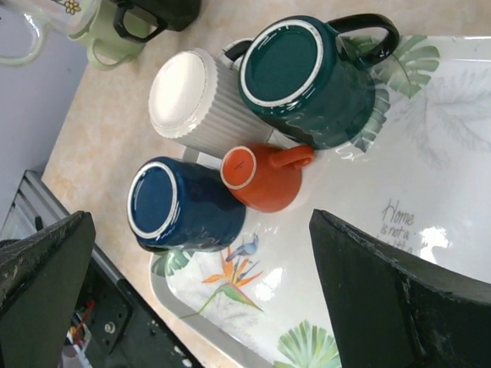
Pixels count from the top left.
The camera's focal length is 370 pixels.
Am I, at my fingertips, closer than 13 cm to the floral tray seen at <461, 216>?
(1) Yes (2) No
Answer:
2
